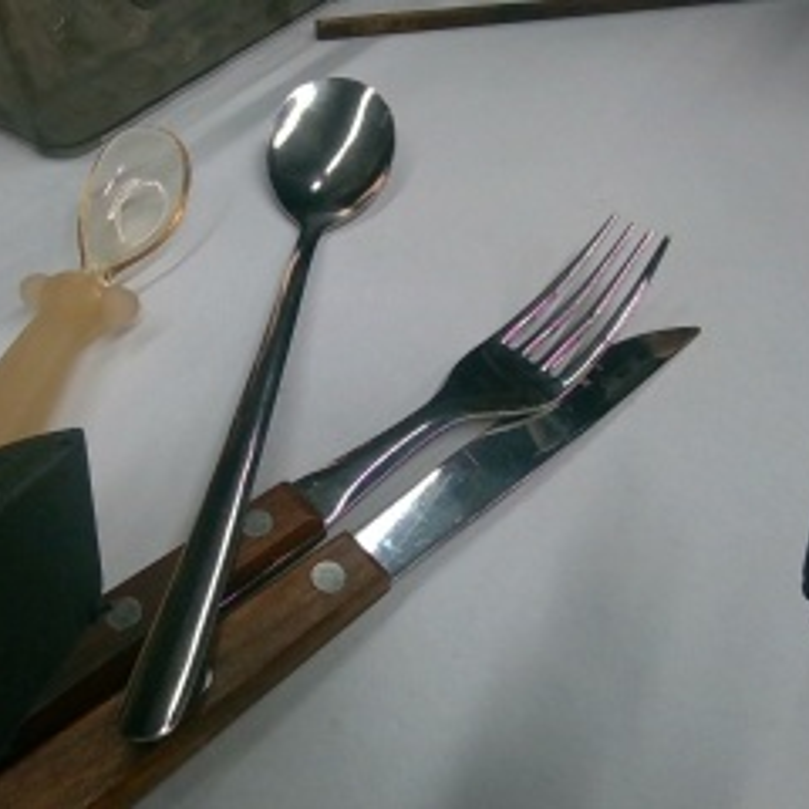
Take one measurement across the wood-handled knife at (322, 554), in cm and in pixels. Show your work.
True span ≈ 2.8 cm
Edges: (270, 491), (367, 608)
Apparent span = √((367 − 270)² + (608 − 491)²) = 152 px
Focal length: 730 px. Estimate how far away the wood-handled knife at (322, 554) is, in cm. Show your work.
Distance = focal length × true span ÷ apparent span = 730 × 2.8 ÷ 152 = 13.4 cm
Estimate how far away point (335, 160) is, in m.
0.202
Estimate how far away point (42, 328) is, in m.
0.157
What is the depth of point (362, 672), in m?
0.128
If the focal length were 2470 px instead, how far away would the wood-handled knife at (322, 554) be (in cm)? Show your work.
Distance = focal length × true span ÷ apparent span = 2470 × 2.8 ÷ 152 = 45.5 cm
